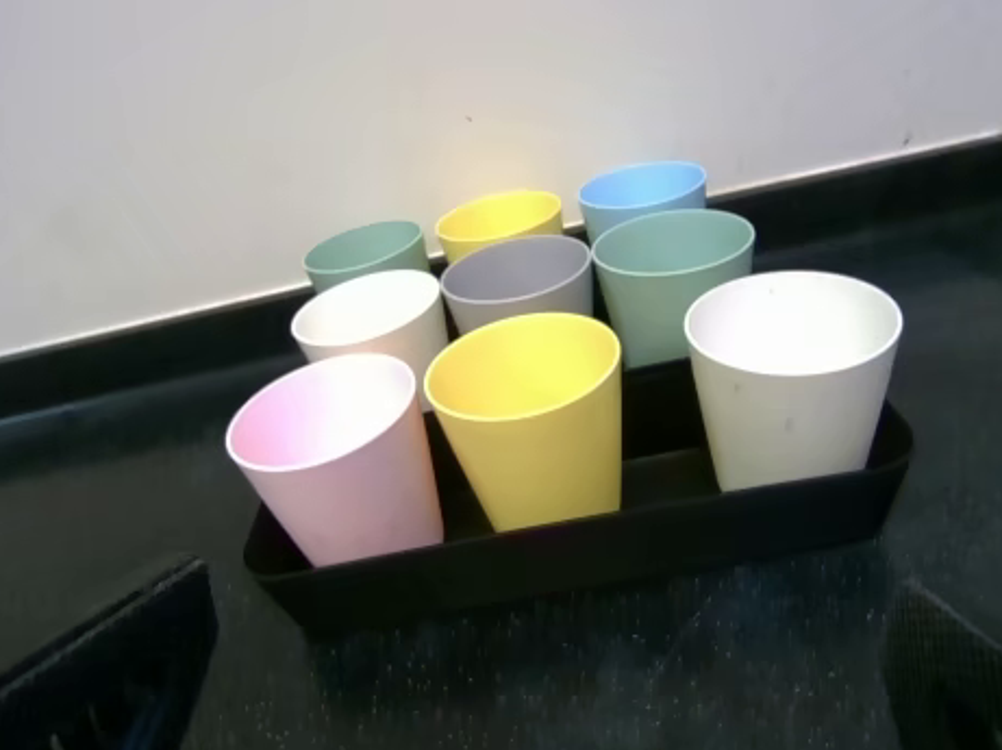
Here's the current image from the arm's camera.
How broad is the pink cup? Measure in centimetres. 6.8 cm
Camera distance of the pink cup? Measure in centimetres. 24.6 cm
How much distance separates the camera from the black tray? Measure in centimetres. 27.2 cm
